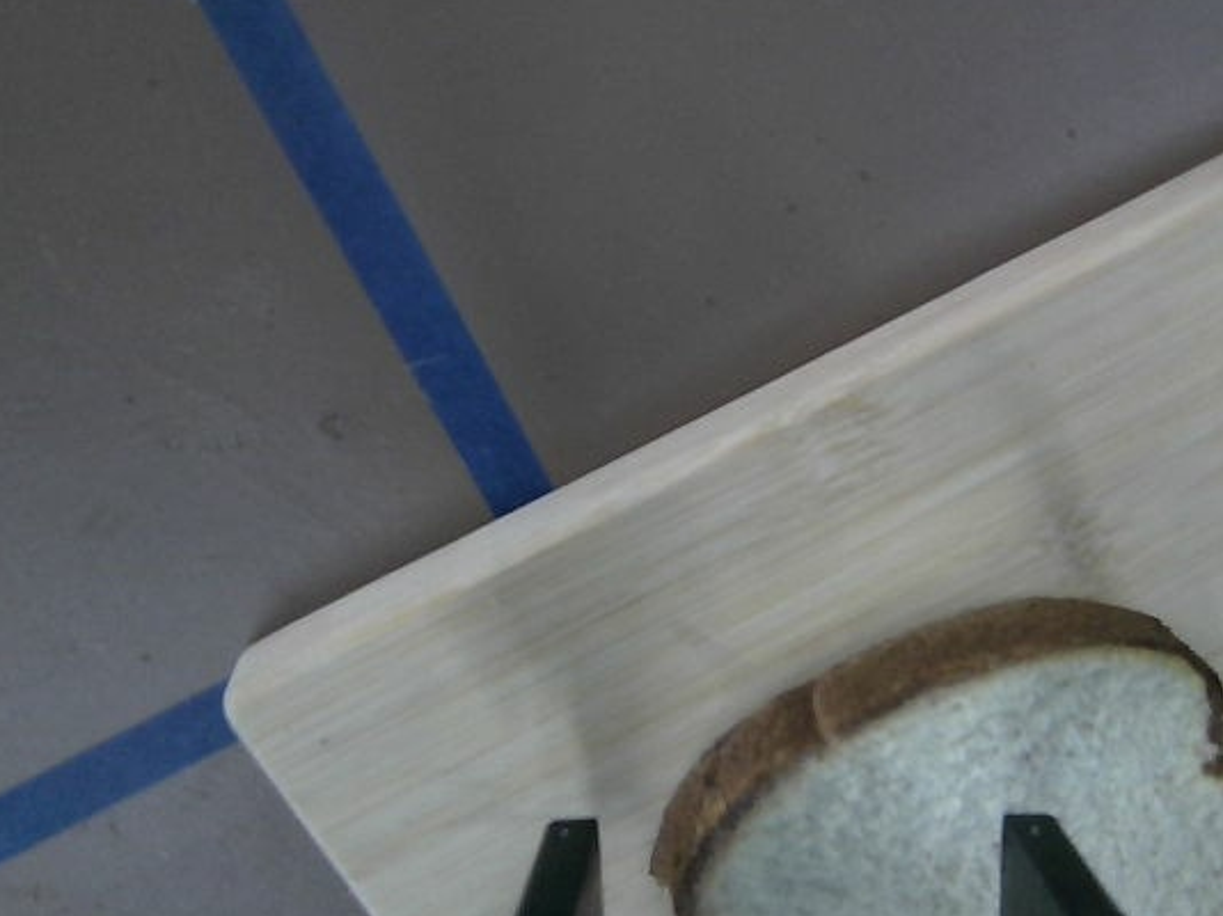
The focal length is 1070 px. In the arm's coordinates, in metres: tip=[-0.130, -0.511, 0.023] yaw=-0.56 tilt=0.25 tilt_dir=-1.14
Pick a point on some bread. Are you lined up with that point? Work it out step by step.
Bread: at (830, 841)
Where the gripper would land: (796, 866)
Offset right in the image ≈ 0.005 m
Offset up in the image ≈ 0.003 m
Image right, in the arm's axes = (cos(yaw), sin(yaw)) = (cos(-0.56), sin(-0.56)) = (0.847, -0.531)
Image up, in the arm's axes = (-sin(yaw), cos(yaw)) = (0.531, 0.847)
Move = offset right × image right + offset up × image up = 0.005 × (0.847, -0.531) + 0.003 × (0.531, 0.847) = (0.006, 0.000) m
Goal = tip + move = (-0.130, -0.511) + (0.006, 0.000) = (-0.124, -0.511) m
Distance to move = √(0.006² + 0.000²) = 0.006 m
Lined up (within 0.02 m)? 0.006 < 0.02, so yes
